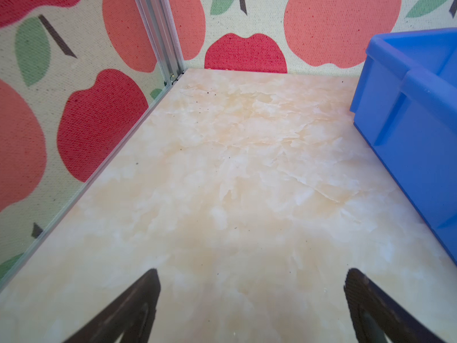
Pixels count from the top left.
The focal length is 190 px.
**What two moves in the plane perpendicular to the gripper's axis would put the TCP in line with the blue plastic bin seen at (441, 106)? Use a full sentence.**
To line the gripper up with the blue plastic bin seen at (441, 106) in its own frame, it should move 13.2 centimeters to the right and 6.4 centimeters up.

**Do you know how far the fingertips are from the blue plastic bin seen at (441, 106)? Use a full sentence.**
From the end effector fingertips to the blue plastic bin seen at (441, 106) it is 16.4 centimeters.

